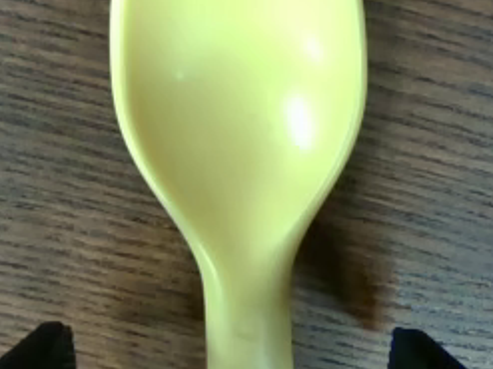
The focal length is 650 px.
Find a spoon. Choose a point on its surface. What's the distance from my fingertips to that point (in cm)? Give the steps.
Where the fingertips would meet: at (228, 356), depth ≈ 9.5 cm
Spoon: at (238, 4), depth ≈ 8.3 cm
Ahead = object depth − fingertip depth = 8.3 − 9.5 = -1.2 cm
Right of the fingertips ≈ 0.1 cm
Down from the fingertips ≈ -5.0 cm
Straight-line distance = √(ahead² + right² + down²) = √((-1.2)² + 0.1² + (-5.0)²) = 5.1 cm
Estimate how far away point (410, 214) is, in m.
0.10
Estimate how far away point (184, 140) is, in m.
0.09
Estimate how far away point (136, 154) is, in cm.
8.9
